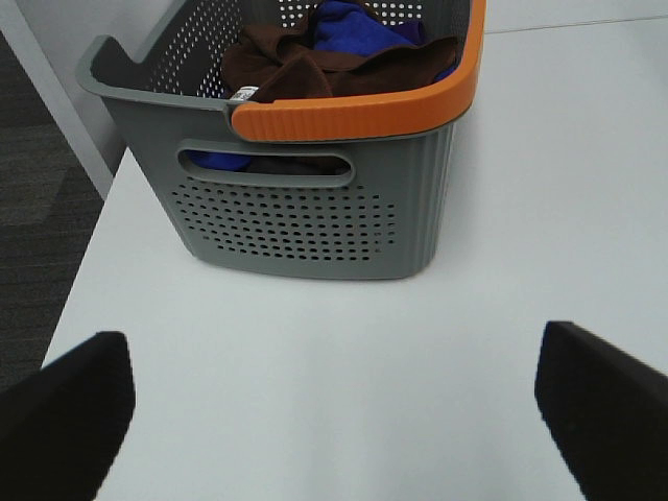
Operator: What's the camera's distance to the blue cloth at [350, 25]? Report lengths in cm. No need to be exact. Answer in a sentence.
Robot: Seen from the camera, the blue cloth at [350, 25] lies at a depth of 60 centimeters.
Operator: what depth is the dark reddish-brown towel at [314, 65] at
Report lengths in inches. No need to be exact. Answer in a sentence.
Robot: In camera coordinates, the dark reddish-brown towel at [314, 65] has a depth of 18 inches.
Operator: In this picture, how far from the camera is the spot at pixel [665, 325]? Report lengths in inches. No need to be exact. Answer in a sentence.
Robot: The estimated depth of the spot at pixel [665, 325] from the camera is 15 inches.
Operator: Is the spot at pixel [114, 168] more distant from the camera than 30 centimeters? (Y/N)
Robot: Y
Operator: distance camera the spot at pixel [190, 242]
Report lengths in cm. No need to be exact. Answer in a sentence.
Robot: The depth of the spot at pixel [190, 242] is 44 centimeters.
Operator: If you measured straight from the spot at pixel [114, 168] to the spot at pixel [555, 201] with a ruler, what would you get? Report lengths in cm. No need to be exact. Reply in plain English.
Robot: Straight-line distance, the spot at pixel [114, 168] to the spot at pixel [555, 201]: 48 centimeters.
